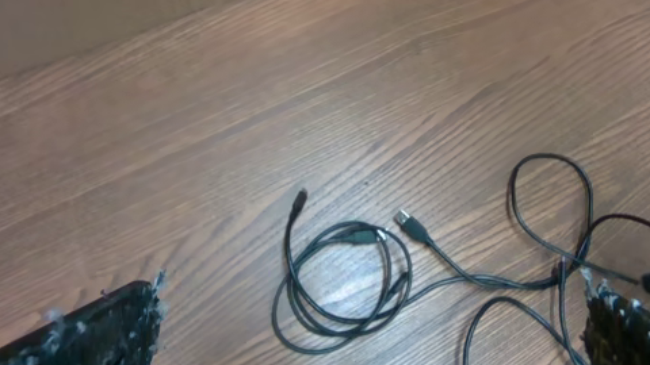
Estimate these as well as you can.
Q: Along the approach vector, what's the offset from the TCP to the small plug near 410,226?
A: 31.8 cm ahead.
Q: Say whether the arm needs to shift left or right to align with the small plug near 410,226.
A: From what I can see, right.
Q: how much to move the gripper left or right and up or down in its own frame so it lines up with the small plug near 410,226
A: The gripper should go 3.5 cm to the right and 20.5 cm down.
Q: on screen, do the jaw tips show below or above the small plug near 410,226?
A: The jaw tips appear below the small plug near 410,226 in the photo.
